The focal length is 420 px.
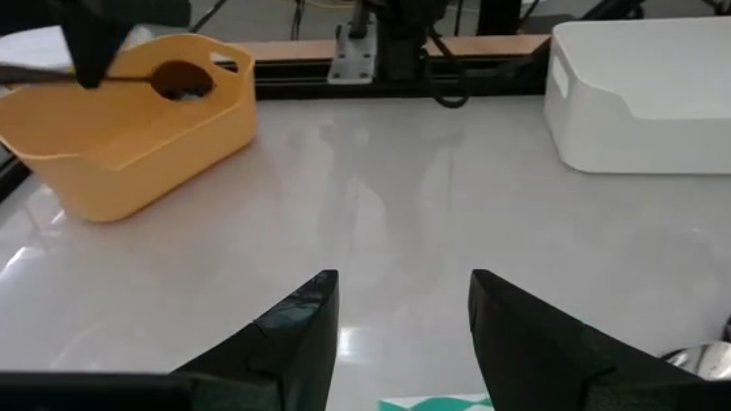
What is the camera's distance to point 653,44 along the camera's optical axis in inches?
16.55

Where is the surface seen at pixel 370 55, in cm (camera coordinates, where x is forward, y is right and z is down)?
(51.2, 0.6, -18.0)

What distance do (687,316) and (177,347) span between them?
0.318 metres

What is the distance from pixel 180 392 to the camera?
3.5 centimetres

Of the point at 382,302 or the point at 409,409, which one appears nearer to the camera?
the point at 409,409

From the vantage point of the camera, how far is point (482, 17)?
760 millimetres

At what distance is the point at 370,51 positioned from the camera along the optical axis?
1.703 feet

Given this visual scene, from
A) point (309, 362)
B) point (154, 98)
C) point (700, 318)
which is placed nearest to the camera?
point (309, 362)

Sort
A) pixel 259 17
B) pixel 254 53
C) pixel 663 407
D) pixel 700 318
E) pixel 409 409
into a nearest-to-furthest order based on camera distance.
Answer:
1. pixel 663 407
2. pixel 409 409
3. pixel 700 318
4. pixel 254 53
5. pixel 259 17

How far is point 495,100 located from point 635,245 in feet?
0.742

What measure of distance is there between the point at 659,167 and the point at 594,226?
0.304ft

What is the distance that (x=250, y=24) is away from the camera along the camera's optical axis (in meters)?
2.899

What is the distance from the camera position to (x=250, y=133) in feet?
1.368

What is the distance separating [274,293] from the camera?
0.951ft

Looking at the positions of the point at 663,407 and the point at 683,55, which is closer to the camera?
the point at 663,407

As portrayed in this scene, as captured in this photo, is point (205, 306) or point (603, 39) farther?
point (603, 39)

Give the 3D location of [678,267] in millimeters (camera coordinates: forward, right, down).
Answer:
(286, 214, 42)

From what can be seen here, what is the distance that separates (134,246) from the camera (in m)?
0.330

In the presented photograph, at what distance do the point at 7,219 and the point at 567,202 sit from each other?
479 mm

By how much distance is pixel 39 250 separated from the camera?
0.334 metres

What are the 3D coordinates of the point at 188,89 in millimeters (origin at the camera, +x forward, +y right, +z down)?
(464, -194, -127)

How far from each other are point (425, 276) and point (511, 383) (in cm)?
21.2

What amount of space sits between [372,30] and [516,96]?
0.211 meters
